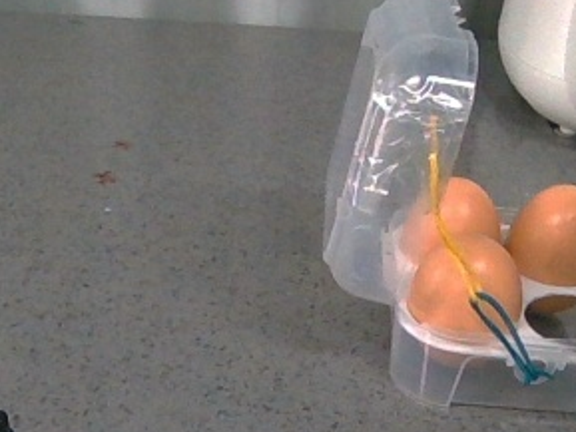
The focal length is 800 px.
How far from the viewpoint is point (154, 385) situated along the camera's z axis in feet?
1.01

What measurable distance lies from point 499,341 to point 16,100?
1.344 ft

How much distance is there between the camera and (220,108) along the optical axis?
57.5 cm

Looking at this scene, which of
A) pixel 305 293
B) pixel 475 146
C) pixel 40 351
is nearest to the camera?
pixel 40 351

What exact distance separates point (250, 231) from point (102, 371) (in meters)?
0.13

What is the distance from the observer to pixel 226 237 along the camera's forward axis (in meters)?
0.41

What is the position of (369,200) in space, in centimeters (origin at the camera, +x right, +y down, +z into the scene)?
(2.8, -0.5, 28.1)

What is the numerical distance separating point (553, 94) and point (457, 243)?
278mm

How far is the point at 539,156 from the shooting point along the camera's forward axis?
0.53 meters

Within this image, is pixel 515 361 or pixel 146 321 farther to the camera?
pixel 146 321

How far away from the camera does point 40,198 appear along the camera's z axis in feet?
1.44

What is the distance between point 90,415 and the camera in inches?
11.43

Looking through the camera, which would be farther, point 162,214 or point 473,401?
point 162,214

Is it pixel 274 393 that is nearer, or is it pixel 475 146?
pixel 274 393

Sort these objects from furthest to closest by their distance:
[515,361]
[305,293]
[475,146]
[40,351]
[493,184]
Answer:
[475,146] → [493,184] → [305,293] → [40,351] → [515,361]

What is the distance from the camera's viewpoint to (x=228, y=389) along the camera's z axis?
12.12 inches

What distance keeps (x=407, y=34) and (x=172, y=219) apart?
198mm

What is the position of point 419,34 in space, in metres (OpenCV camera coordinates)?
(0.042, -0.058, 0.263)

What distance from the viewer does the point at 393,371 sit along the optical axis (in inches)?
12.42

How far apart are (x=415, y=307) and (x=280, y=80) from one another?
0.37 m

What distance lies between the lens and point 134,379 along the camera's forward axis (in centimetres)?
31.0

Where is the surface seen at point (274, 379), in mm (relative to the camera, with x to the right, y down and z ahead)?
(-6, 65, 314)

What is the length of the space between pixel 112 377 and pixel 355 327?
0.353 ft
